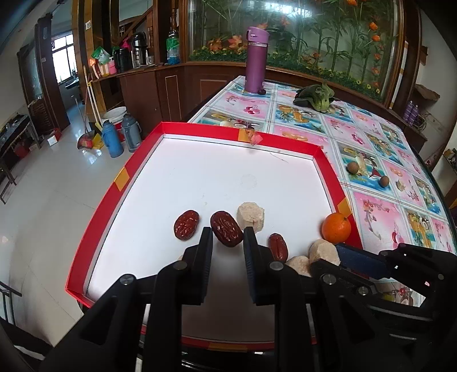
- Is it wrong to say that the date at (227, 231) sits right of the orange at (335, 229) from the camera's point of view? Return JSON.
- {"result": "yes"}
- If the robot turns its camera a little to the left, does the orange at (335, 229) move toward the middle of the view? Return JSON.
- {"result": "no"}
- Were this image turned on its side counterclockwise, would the brown round fruit at (353, 167) be shown below or above the date? Return JSON.
- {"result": "above"}
- Someone ordered these by distance from the lens, farthest first: the date, then the brown round fruit at (353, 167). Is that wrong or correct? Return JSON.
- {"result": "wrong"}
- For the brown round fruit at (353, 167) to be deleted by the crop, which half of the frame should be trimmed off, left or right? Return JSON.
- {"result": "right"}
